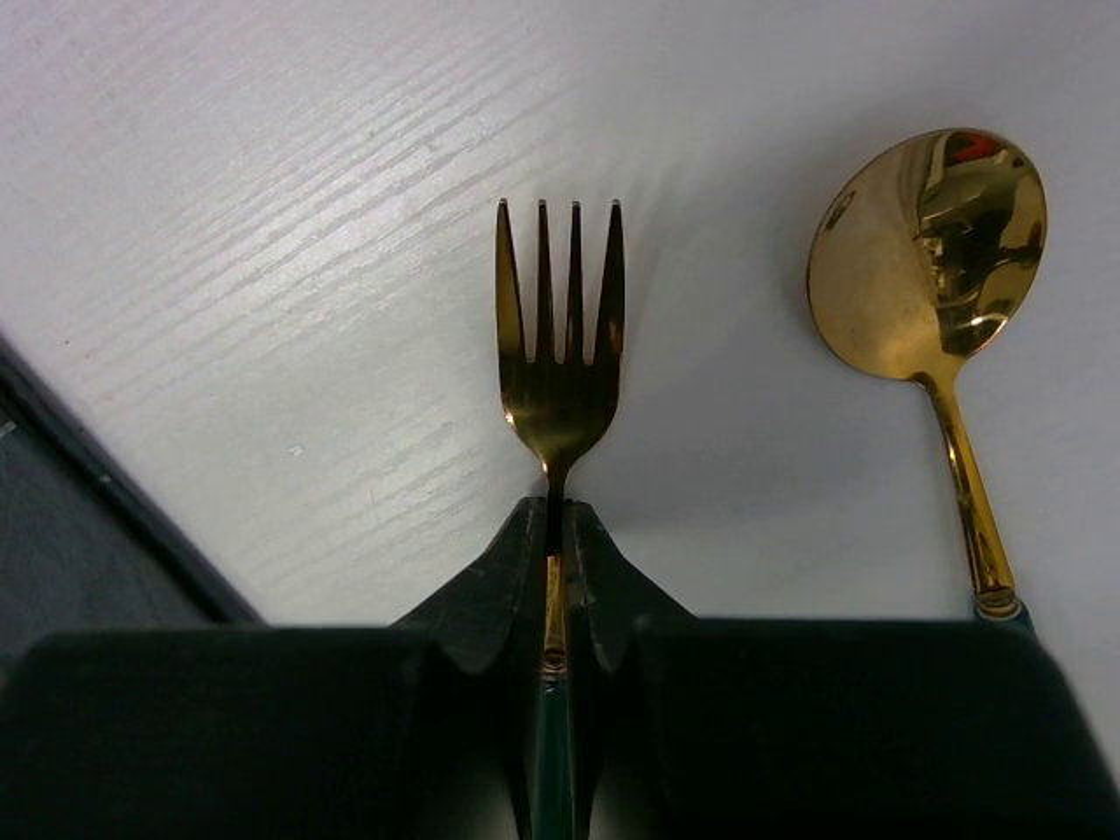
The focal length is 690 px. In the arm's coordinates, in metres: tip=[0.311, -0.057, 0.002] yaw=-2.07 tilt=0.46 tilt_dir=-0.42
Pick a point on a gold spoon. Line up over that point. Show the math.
Gold spoon: pixel (928, 245)
Where the gripper would land: (554, 511)
Offset right in the picture ≈ 0.064 m
Offset up in the picture ≈ 0.059 m
Picture right, in the arm's axes = (cos(yaw), sin(yaw)) = (cos(-2.07), sin(-2.07)) = (-0.479, -0.878)
Picture up, in the arm's axes = (-sin(yaw), cos(yaw)) = (0.878, -0.479)
Move = offset right × picture right + offset up × picture up = 0.064 × (-0.479, -0.878) + 0.059 × (0.878, -0.479) = (0.021, -0.084) m
Goal = tip + move = (0.311, -0.057) + (0.021, -0.084) = (0.332, -0.141) m
Length of the move = √(0.021² + (-0.084)²) = 0.087 m
Lined up already (within 0.02 m)? 0.087 ≥ 0.02, so no
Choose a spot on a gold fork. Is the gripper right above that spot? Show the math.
Gold fork: pixel (560, 403)
Where the gripper would land: (554, 511)
Offset right in the picture ≈ 0.002 m
Offset up in the picture ≈ 0.027 m
Picture right, in the arm's axes = (cos(yaw), sin(yaw)) = (cos(-2.07), sin(-2.07)) = (-0.479, -0.878)
Picture up, in the arm's axes = (-sin(yaw), cos(yaw)) = (0.878, -0.479)
Move = offset right × picture right + offset up × picture up = 0.002 × (-0.479, -0.878) + 0.027 × (0.878, -0.479) = (0.023, -0.015) m
Goal = tip + move = (0.311, -0.057) + (0.023, -0.015) = (0.334, -0.072) m
Length of the move = √(0.023² + (-0.015)²) = 0.027 m
Lined up (within 0.02 m)? 0.027 ≥ 0.02, so no
